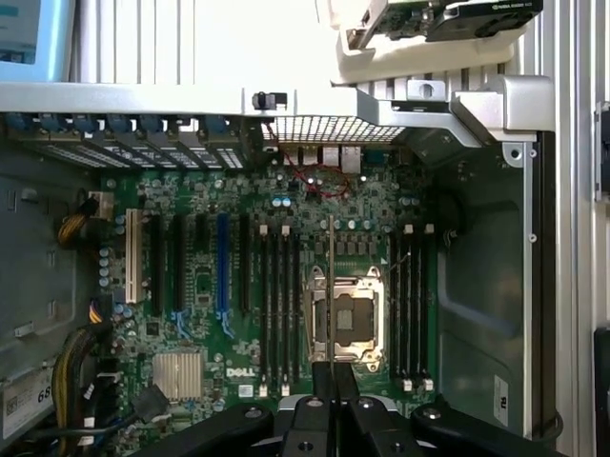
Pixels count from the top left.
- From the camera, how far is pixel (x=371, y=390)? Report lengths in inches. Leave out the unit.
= 14.4
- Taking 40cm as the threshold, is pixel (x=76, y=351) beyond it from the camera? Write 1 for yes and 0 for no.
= 0
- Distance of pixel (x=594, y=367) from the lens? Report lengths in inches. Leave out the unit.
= 15.9
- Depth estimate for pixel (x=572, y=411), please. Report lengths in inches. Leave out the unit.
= 15.8
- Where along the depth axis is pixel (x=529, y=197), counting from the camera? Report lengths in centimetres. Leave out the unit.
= 22.0
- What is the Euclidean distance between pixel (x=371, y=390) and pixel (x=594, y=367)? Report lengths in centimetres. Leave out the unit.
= 25.3
